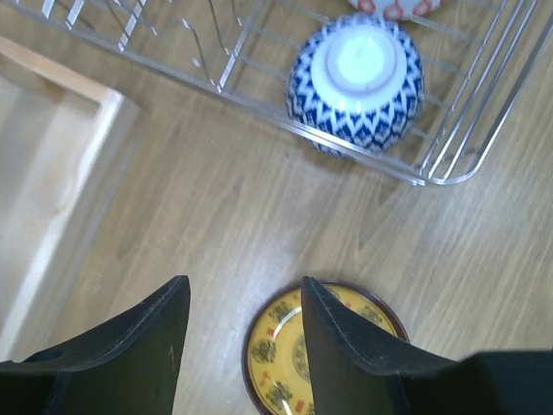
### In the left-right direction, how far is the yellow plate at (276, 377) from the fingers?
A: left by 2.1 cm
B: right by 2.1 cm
B

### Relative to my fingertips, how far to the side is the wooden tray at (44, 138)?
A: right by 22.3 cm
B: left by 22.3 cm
B

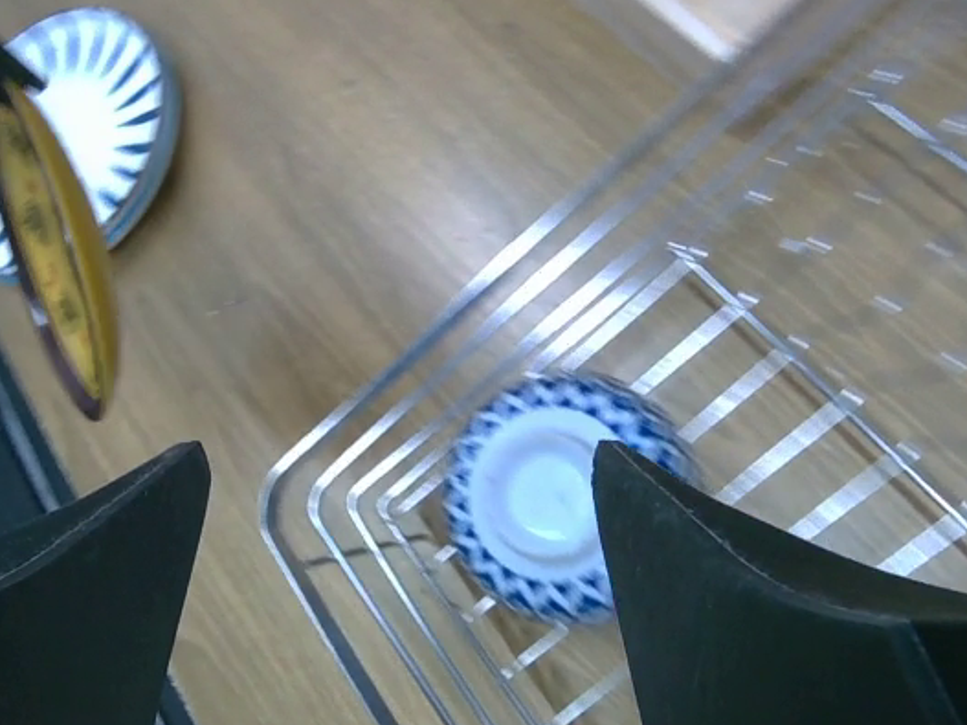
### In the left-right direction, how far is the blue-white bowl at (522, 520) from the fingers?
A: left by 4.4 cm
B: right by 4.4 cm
B

